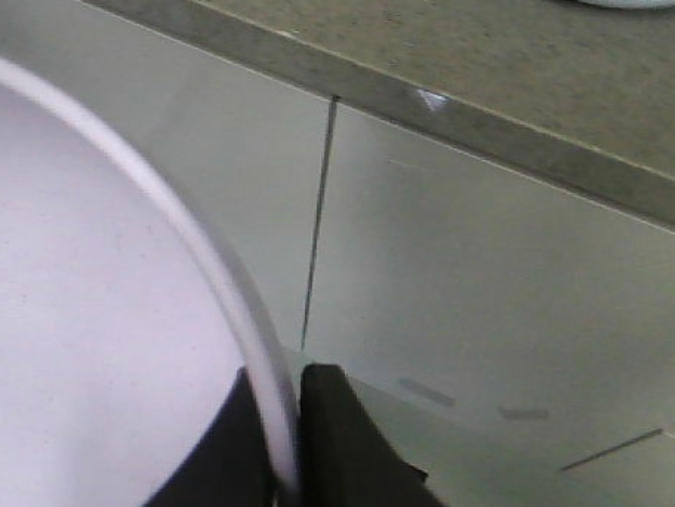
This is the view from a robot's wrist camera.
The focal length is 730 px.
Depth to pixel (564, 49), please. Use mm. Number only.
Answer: 472
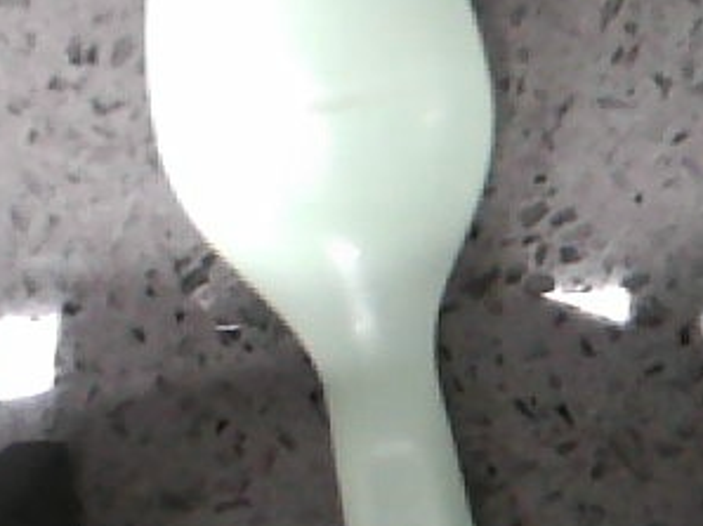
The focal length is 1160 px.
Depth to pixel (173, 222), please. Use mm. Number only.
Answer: 124
